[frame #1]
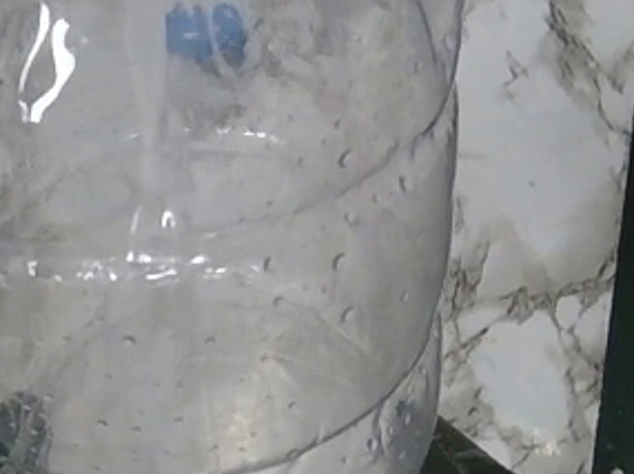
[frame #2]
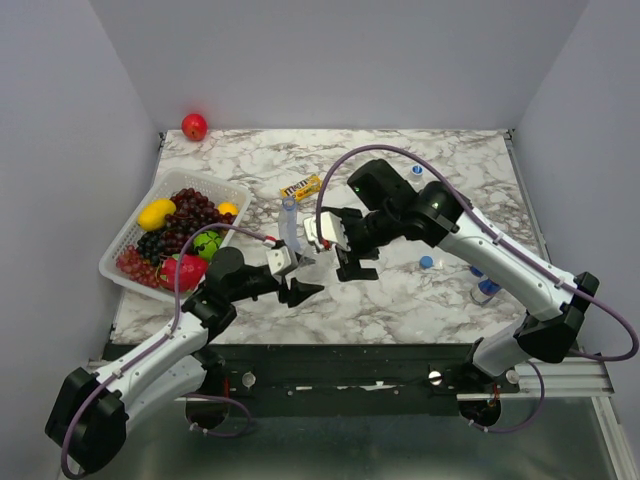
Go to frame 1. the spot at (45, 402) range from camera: 7.1 cm
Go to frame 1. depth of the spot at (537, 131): 43.1 cm
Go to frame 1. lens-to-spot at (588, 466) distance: 32.5 cm
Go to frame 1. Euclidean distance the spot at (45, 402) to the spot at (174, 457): 1.2 cm
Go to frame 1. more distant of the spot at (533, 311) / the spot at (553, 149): The spot at (553, 149)
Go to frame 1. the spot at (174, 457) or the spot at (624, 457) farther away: The spot at (624, 457)
